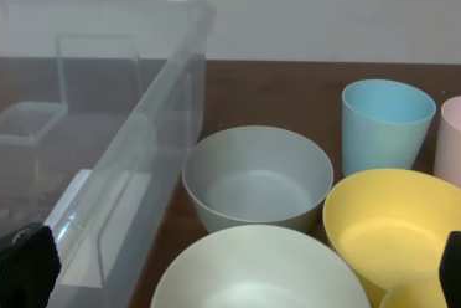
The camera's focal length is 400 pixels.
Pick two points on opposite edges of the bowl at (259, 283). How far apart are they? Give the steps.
True size ≈ 11.5 cm
Opposite edges: (159, 281), (358, 281)
Size in pixels = 358 - 159 = 199 px
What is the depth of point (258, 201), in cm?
35.7
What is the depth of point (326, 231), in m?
0.270
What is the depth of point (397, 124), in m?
0.314
